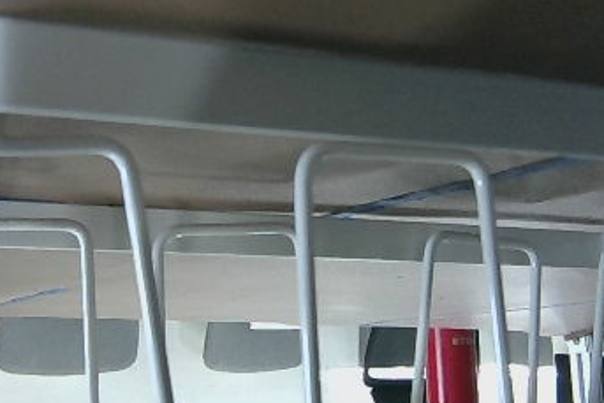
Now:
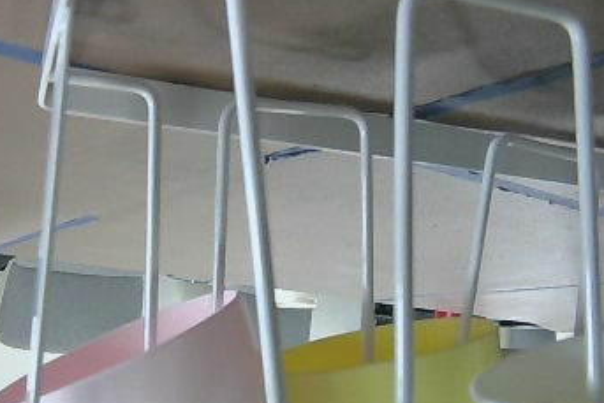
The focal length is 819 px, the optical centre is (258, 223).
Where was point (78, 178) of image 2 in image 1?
[38, 267]
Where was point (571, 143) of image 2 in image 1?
[513, 220]
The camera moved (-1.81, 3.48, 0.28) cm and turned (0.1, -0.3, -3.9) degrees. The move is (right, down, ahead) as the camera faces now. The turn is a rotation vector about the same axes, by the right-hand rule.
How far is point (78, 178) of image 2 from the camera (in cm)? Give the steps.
Match in image 1: (38, 267)
Lens distortion: small
Corrected for the turn = (38, 267) rotated by (-0.1, 0.3, 3.9) degrees = (40, 253)
Disparity in y = 253 − 178 = 75 px
Pixels from centre = 253 − 223 = 30 px
Depth = (focal length × move down − pixels from centre × move ahead) ÷ disparity = (819 × 3.48 − 30 × 0.28) ÷ 75 = (2850.12 − 8.4) ÷ 75 = 2841.72 ÷ 75 = 37.9 cm
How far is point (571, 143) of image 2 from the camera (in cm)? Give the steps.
Match in image 1: (513, 220)
Lens distortion: small
Corrected for the turn = (513, 220) rotated by (-0.1, 0.3, 3.9) degrees = (517, 239)
Disparity in y = 239 − 143 = 96 px
Pixels from centre = 239 − 223 = 16 px
Depth = (focal length × move down − pixels from centre × move ahead) ÷ disparity = (819 × 3.48 − 16 × 0.28) ÷ 96 = (2850.12 − 4.48) ÷ 96 = 2845.64 ÷ 96 = 29.6 cm
